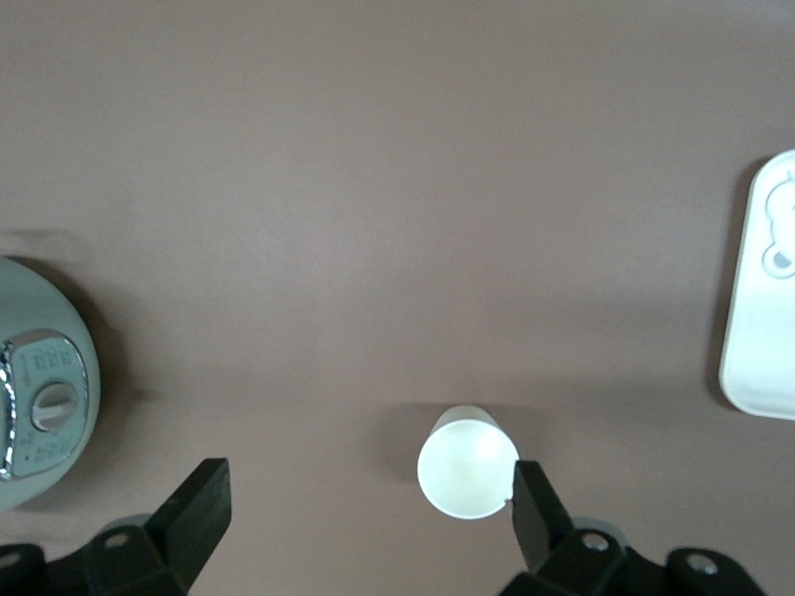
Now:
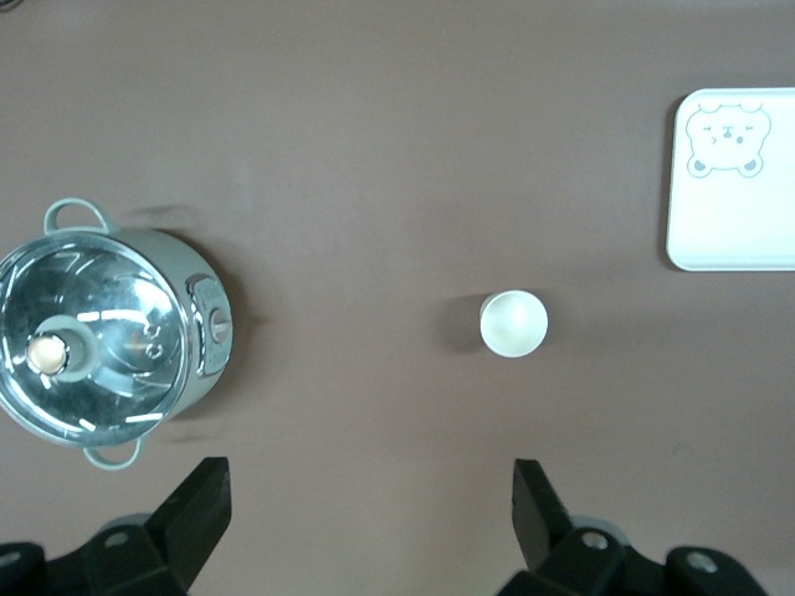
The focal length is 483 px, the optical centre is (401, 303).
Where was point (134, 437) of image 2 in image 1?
out of view
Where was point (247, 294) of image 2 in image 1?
[130, 358]
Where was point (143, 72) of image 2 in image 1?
[34, 55]
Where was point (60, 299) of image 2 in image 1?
out of view
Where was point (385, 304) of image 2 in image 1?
[307, 398]
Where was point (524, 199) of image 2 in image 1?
[516, 278]
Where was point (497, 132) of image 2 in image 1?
[486, 180]
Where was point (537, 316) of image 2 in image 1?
[505, 462]
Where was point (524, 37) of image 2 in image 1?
[539, 54]
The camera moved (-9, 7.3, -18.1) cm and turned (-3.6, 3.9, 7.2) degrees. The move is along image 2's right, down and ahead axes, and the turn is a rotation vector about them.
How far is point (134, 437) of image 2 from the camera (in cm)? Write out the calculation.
Same point in image 1: out of view, so can't triangulate
Depth by eye ≈ 53.0 cm
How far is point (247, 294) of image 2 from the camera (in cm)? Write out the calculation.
Same point in image 1: (130, 358)
Lens distortion: small
With the camera's turn undone = (130, 358) rotated by (3.6, -3.9, -7.2) degrees = (95, 366)
Disparity in x = 95 - 247 = -152 px
Pixels from centre = 95 - 401 = -306 px
Depth = (focal length * move right - pixels from centre * move ahead) / disparity = (483 * (-9) - (-306) * (-18.1)) / (-152) = (-4347 - 5538.6) / (-152) = -9885.6 / (-152) = 65.0 cm
